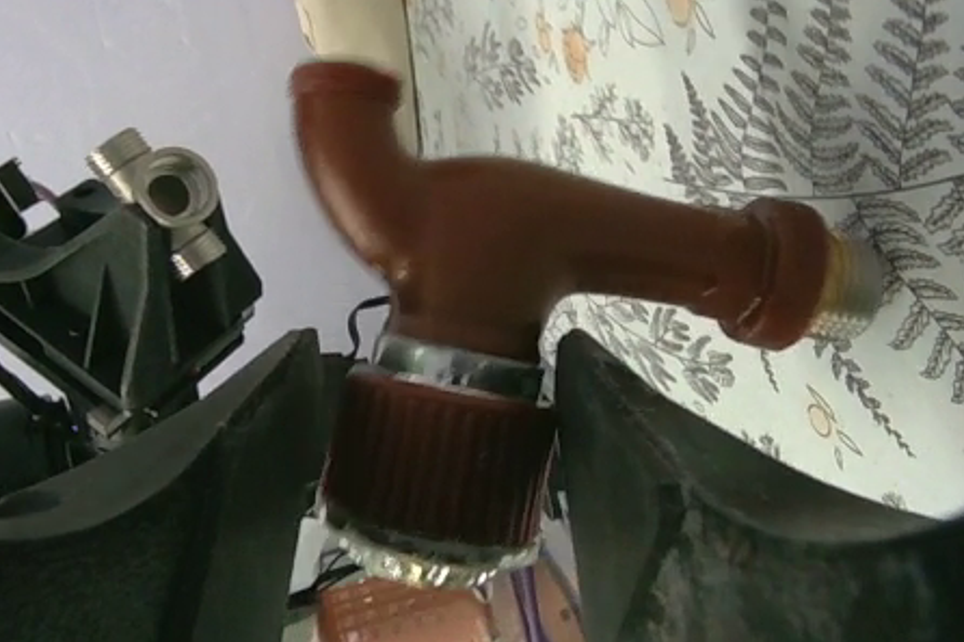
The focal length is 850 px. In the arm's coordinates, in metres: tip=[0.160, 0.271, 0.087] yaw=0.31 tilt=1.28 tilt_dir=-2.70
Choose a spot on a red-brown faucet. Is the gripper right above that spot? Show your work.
Red-brown faucet: at (563, 247)
Going straight down, the gripper lands at: (843, 239)
Error right in the image ≈ -0.002 m
Error up in the image ≈ 0.021 m
Image right, in the arm's axes = (cos(yaw), sin(yaw)) = (cos(0.31), sin(0.31)) = (0.952, 0.305)
Image up, in the arm's axes = (-sin(yaw), cos(yaw)) = (-0.305, 0.952)
Move = error right · image right + error up · image up = -0.002 · (0.952, 0.305) + 0.021 · (-0.305, 0.952) = (-0.008, 0.019) m
New position = tip + move = (0.160, 0.271) + (-0.008, 0.019) = (0.152, 0.290) m
Distance to move = √((-0.008)² + 0.019²) = 0.021 m
Lined up (within 0.02 m)? 0.021 ≥ 0.02, so no
